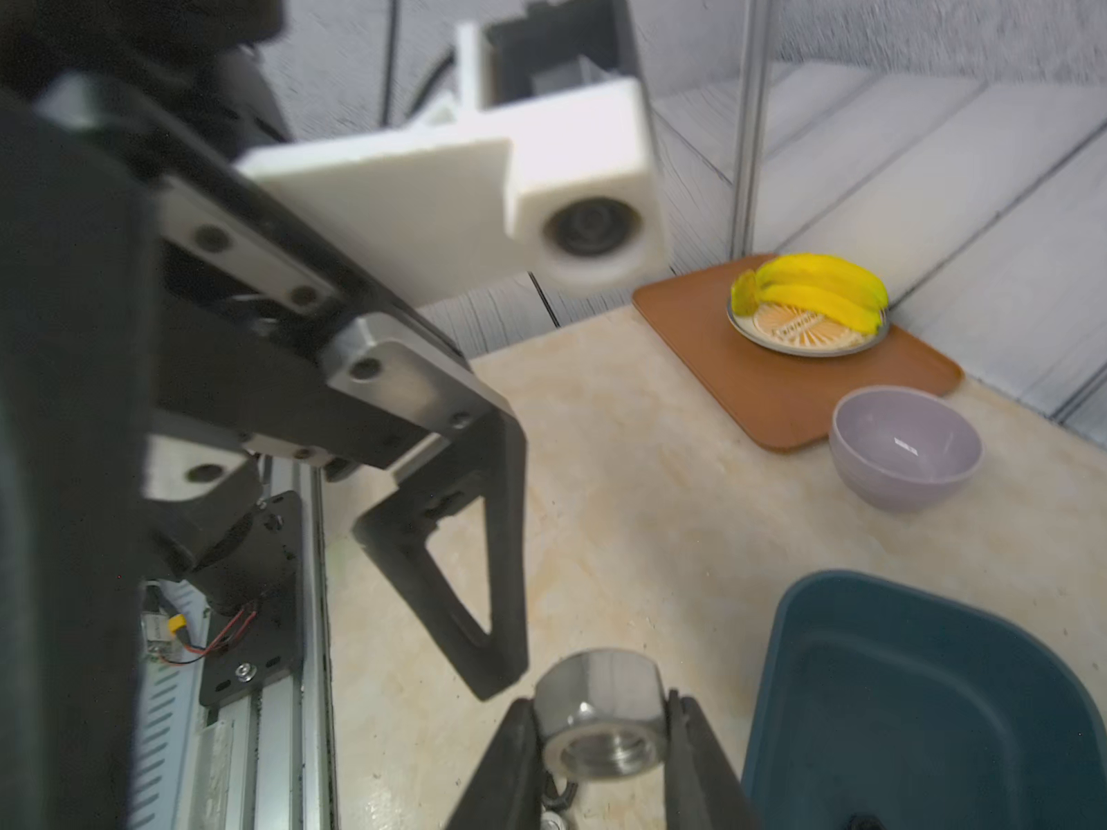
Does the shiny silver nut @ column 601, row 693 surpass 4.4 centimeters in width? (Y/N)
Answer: N
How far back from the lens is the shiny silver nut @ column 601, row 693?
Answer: 7.6 centimeters
